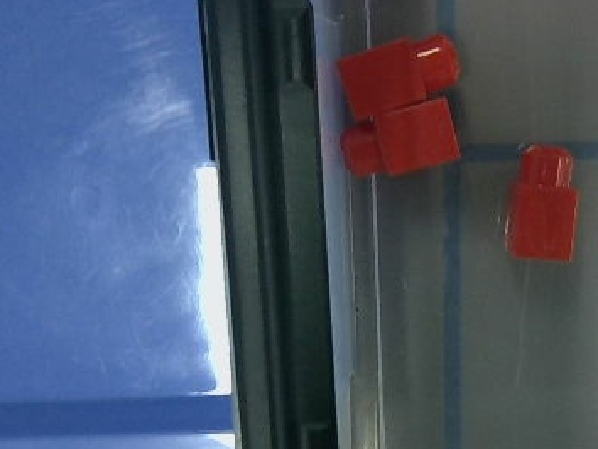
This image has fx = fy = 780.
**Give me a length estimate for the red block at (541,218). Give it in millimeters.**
57 mm

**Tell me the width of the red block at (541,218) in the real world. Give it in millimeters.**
33 mm

